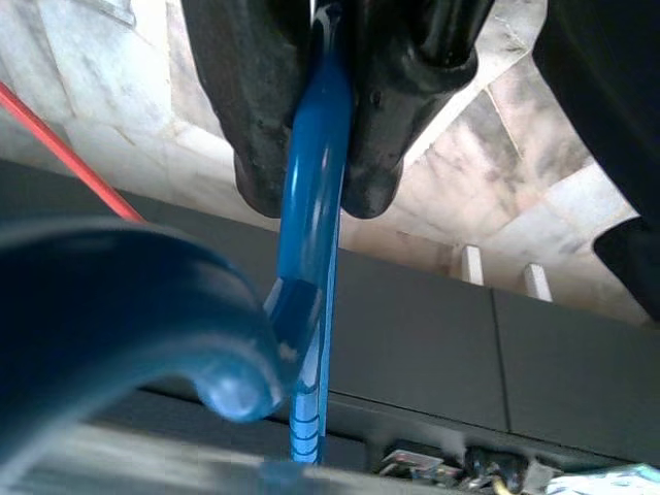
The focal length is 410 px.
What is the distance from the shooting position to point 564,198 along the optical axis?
3.226ft

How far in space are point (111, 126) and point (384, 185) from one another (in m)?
1.127

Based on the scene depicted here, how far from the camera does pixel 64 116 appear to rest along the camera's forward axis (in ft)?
3.318

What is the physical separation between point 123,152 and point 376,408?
0.904 metres

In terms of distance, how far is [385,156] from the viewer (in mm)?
72

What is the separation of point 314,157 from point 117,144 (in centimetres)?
116.7

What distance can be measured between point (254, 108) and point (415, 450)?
81.3 cm

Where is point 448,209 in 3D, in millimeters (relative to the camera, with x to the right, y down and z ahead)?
(310, -119, 1061)

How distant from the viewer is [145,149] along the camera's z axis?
1.052m

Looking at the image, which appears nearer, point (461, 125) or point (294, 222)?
point (294, 222)

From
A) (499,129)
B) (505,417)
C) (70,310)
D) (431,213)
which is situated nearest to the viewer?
(70,310)

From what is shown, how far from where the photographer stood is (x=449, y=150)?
36.89 inches

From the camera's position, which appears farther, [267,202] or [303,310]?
[267,202]

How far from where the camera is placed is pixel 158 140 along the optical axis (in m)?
1.026

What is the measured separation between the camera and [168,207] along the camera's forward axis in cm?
90.3

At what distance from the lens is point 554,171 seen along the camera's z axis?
3.059 ft

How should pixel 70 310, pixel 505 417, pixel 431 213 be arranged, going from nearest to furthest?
pixel 70 310 → pixel 505 417 → pixel 431 213

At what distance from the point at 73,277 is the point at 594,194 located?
114.2 cm

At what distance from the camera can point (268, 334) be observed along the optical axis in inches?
2.42

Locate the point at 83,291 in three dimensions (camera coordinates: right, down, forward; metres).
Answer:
(-0.028, 0.004, 0.045)

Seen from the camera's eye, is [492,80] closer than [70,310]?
No

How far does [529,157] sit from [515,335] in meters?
0.401

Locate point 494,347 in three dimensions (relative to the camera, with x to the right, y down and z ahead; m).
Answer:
(0.330, 0.182, 0.810)
